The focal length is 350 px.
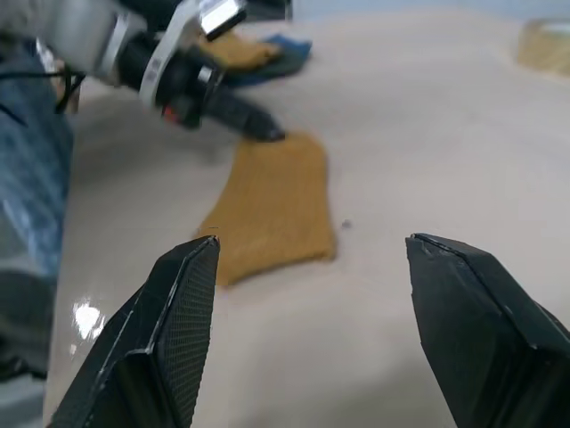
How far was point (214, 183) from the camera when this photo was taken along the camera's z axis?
0.274 metres

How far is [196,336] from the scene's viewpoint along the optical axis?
7.8cm

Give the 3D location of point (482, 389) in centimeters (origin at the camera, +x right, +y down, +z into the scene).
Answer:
(3.7, 3.2, 6.4)

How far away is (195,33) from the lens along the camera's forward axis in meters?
0.272

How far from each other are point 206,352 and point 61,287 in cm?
16.0

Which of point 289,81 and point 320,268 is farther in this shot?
point 289,81

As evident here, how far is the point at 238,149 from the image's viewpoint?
0.965ft

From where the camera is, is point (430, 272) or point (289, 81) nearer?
point (430, 272)

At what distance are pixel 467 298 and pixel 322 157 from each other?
22.5 cm

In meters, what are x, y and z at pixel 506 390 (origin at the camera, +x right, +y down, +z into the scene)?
(0.039, 0.030, 0.061)

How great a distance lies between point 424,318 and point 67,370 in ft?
0.538

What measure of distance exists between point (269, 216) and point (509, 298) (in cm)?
17.5

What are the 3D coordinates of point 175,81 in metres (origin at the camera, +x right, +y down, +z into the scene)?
(-0.078, -0.100, 0.260)

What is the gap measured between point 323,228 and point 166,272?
6.09 inches

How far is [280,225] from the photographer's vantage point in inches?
8.77

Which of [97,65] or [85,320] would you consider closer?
[85,320]

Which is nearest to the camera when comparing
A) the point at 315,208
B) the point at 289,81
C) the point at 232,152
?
the point at 315,208

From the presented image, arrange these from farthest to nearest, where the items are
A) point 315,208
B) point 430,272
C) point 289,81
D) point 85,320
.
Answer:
point 289,81
point 315,208
point 85,320
point 430,272

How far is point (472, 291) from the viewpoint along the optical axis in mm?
67

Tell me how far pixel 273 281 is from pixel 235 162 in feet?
0.404

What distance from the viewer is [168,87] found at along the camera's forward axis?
262mm

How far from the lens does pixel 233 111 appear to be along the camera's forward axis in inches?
11.18

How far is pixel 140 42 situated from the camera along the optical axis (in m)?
0.267
